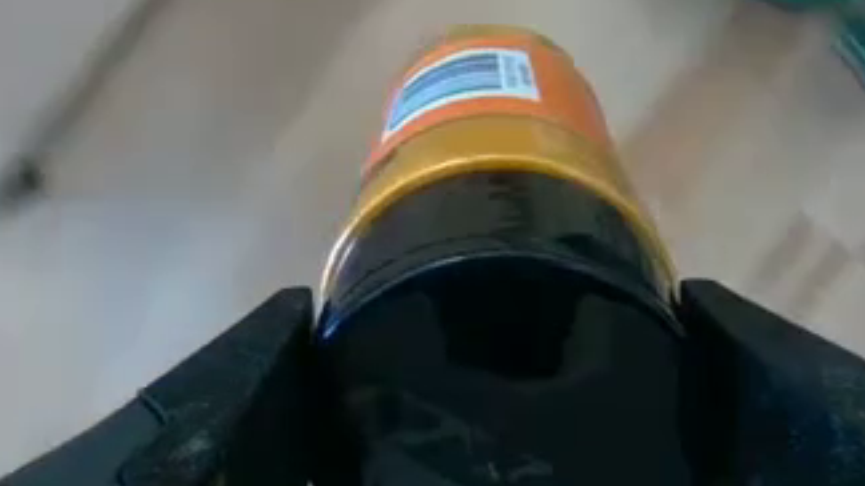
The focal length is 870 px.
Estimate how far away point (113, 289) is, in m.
0.34
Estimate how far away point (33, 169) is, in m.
0.33
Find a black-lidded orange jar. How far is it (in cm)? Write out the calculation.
Position in the image: (505, 481)
Edges: (324, 313), (671, 313)
Apparent span = 671 - 324 = 347 px
Physical span ~ 3.5 cm
Distance = focal length * physical span / apparent span = 870 * 3.5 / 347 = 8.8 cm
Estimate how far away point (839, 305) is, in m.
0.36
